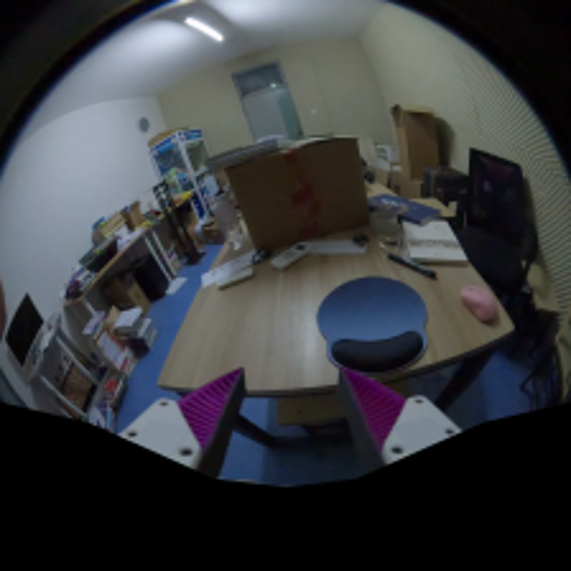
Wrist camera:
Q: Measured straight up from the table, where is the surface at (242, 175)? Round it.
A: Approx. 27 cm
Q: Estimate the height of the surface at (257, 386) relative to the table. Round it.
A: Approx. 0 cm
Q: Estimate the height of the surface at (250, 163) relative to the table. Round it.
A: Approx. 30 cm
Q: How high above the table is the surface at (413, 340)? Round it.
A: Approx. 2 cm
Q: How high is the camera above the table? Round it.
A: Approx. 35 cm
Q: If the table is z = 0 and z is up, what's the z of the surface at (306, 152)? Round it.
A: Approx. 29 cm
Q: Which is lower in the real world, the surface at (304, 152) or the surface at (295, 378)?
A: The surface at (295, 378)
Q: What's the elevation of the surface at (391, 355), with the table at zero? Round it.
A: Approx. 3 cm
